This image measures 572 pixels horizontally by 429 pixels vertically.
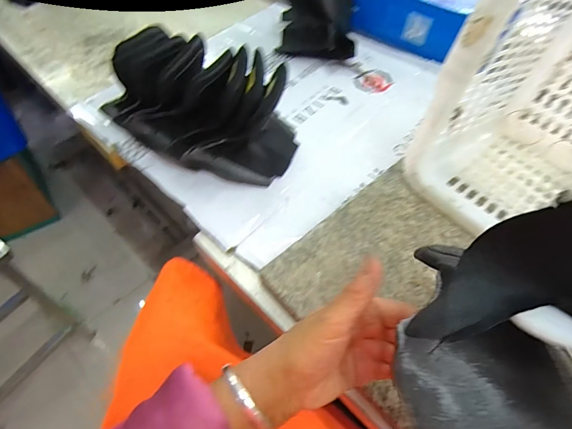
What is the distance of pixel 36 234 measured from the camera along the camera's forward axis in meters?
1.127

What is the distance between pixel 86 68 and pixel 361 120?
51.3cm

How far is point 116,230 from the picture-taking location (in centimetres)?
124.3

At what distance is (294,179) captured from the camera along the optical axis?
0.501 meters

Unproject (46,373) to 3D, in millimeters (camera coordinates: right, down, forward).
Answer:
(-675, 447, 953)

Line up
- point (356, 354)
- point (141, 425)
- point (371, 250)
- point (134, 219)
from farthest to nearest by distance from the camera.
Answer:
point (134, 219)
point (371, 250)
point (356, 354)
point (141, 425)

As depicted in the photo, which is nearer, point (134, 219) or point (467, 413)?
point (467, 413)

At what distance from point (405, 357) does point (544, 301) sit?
0.079 metres

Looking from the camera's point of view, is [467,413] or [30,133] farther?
[30,133]

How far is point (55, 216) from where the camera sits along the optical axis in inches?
48.68

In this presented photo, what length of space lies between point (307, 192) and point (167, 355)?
0.273 meters

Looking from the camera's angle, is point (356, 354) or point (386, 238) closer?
point (356, 354)

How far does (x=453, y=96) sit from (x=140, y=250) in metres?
1.131

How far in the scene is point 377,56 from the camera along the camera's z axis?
673mm

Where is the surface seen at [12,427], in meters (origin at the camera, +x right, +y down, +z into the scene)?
(-0.726, 0.565, 0.896)

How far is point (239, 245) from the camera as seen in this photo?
44.1 cm

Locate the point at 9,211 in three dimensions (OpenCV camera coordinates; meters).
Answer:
(-0.884, -0.011, 1.078)

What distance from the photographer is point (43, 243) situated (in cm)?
111.3

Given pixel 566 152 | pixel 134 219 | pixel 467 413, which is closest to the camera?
pixel 467 413

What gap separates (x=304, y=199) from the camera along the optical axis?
49.0 cm

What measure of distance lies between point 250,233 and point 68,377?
0.903 m

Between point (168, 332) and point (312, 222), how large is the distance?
0.227 metres

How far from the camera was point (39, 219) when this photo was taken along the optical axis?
116.7cm
